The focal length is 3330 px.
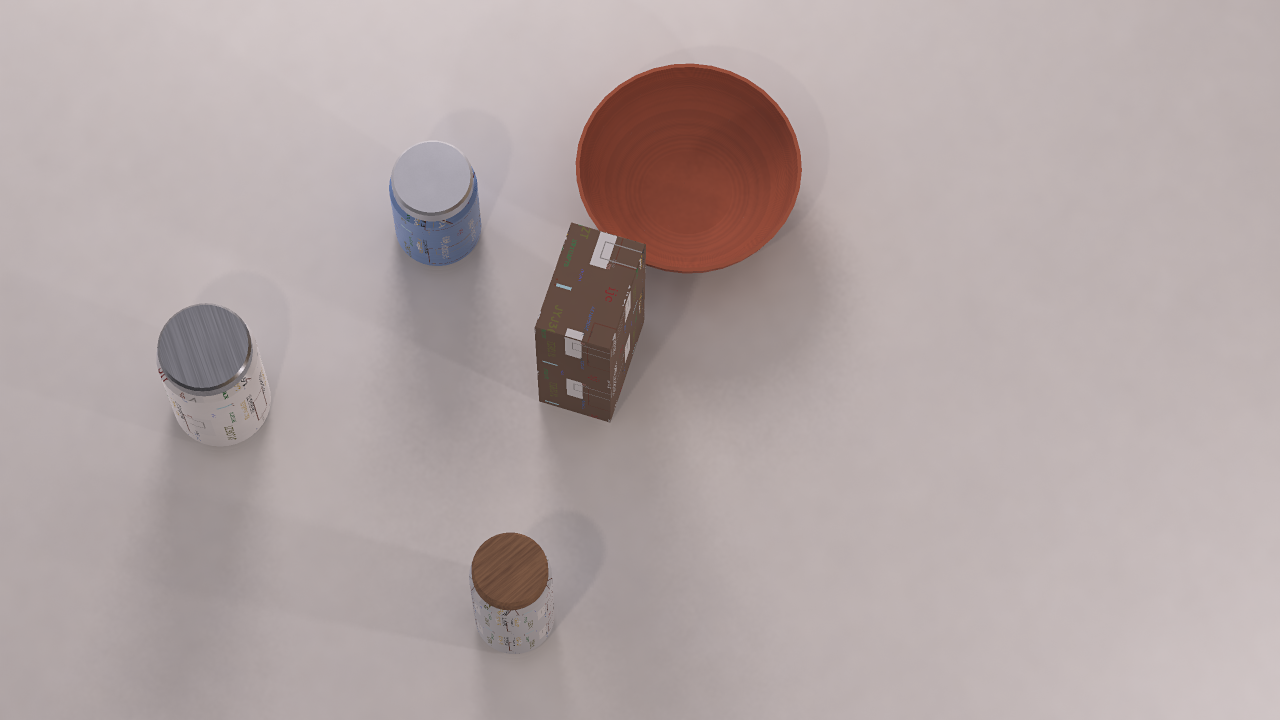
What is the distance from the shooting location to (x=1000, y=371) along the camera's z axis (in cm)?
259.2

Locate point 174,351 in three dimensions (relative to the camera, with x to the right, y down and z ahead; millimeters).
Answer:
(-344, -6, 2458)

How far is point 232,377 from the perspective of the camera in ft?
8.044

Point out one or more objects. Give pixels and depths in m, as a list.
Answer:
- bowl [689,166]: 2.645 m

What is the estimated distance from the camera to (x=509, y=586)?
2.394 meters

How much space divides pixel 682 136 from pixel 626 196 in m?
0.068

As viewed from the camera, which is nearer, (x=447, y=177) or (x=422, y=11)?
(x=447, y=177)

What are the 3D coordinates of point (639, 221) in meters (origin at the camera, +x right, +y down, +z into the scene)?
(0.000, -0.109, 2.627)

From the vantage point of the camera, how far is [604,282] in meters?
2.440

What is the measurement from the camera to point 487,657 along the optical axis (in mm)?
2511

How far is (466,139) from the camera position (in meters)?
2.656

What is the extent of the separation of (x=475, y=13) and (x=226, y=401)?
0.420 metres

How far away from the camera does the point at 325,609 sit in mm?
2523

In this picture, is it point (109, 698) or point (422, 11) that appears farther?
point (422, 11)

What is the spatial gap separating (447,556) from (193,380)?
0.795ft

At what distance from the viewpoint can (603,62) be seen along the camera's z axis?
2.680 m

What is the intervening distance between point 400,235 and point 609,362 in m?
0.239
